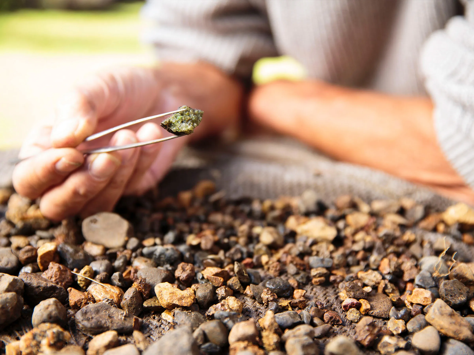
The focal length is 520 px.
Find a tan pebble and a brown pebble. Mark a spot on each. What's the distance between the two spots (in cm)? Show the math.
Tan pebble: at (173, 296), depth ≈ 28.9 cm
Brown pebble: at (58, 274), depth ≈ 30.1 cm
Gap in the image plane ≈ 6.9 cm
Depth gap = 30.1 - 28.9 = 1.2 cm
Distance = sqrt(gap in the image plane^2 + depth gap^2) = sqrt(6.9^2 + 1.2^2) = 7.0 cm
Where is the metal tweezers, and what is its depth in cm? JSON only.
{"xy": [122, 147], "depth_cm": 31.9}
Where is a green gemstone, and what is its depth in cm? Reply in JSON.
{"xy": [183, 121], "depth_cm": 29.7}
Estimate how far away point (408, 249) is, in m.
0.350
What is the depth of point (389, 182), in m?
0.426
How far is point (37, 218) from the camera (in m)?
0.347
